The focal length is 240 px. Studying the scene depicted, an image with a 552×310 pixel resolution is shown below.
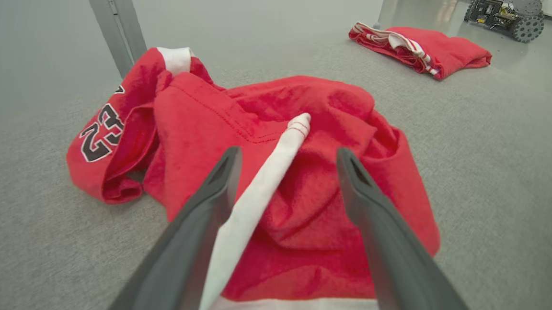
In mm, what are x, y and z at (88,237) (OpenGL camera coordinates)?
(-118, -52, -149)

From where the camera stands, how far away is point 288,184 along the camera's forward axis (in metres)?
0.14

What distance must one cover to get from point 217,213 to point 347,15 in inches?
40.28

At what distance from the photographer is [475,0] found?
181.2 cm

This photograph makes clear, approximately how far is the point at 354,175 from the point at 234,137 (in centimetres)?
9.0

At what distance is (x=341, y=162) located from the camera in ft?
0.31

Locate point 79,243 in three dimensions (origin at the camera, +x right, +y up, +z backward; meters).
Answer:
(-0.122, -0.055, -0.145)

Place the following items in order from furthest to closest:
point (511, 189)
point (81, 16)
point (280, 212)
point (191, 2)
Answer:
point (191, 2), point (81, 16), point (511, 189), point (280, 212)

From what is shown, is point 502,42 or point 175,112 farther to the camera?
point 502,42

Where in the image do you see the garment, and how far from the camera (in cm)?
(311, 135), 14.1 cm

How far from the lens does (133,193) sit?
0.16 m

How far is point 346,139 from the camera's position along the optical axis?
0.13 meters

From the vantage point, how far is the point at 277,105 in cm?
16.6

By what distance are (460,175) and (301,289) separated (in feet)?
0.60

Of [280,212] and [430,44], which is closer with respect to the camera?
[280,212]

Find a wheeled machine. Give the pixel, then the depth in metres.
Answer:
(508, 11), 1.618 metres

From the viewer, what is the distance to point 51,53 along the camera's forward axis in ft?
1.48

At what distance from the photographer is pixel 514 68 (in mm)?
1253

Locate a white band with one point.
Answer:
[267,173]

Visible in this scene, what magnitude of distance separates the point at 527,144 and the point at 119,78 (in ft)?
2.47
